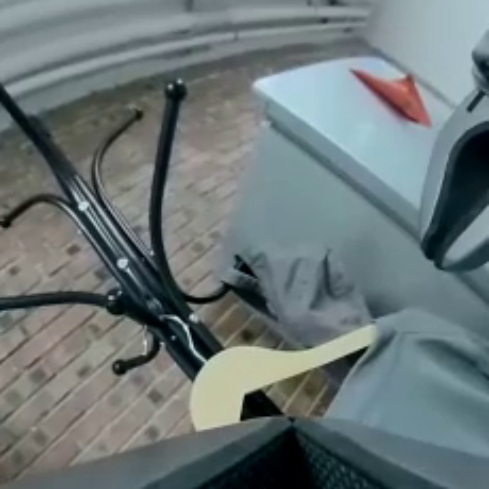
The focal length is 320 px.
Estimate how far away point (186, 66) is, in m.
1.537
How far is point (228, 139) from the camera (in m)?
1.318
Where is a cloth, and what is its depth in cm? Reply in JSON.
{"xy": [309, 290], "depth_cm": 36.0}
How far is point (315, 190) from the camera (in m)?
0.497
